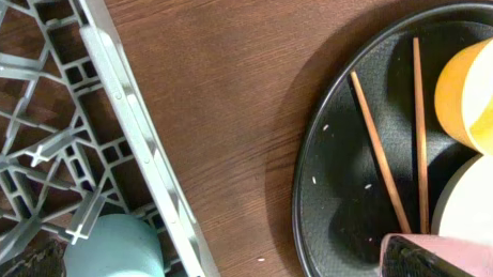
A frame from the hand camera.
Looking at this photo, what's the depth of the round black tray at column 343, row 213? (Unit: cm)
34.3
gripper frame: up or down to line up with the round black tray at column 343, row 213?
down
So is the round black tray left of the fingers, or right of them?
right
